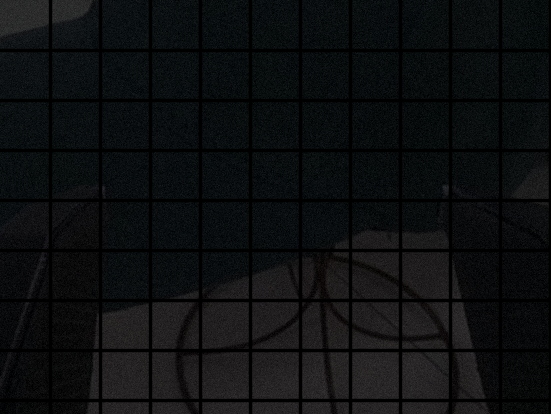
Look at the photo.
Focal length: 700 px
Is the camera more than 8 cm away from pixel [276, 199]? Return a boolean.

True

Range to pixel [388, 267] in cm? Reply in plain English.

Relative to the camera, pixel [388, 267] sits at a depth of 46.1 cm.

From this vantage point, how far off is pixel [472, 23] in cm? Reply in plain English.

Relative to the camera, pixel [472, 23] sits at a depth of 19.0 cm.

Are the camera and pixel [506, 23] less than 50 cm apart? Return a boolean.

True

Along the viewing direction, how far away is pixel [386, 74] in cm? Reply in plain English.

From where the picture was taken, pixel [386, 74] is about 18.9 cm away.

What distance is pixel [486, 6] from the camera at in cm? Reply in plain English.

Pixel [486, 6] lies at roughly 19.0 cm from the camera.

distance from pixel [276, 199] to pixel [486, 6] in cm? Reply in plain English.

The distance separating pixel [276, 199] and pixel [486, 6] is roughly 7.6 cm.

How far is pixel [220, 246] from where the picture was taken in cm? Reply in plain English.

The camera depth at pixel [220, 246] is 20.2 cm.

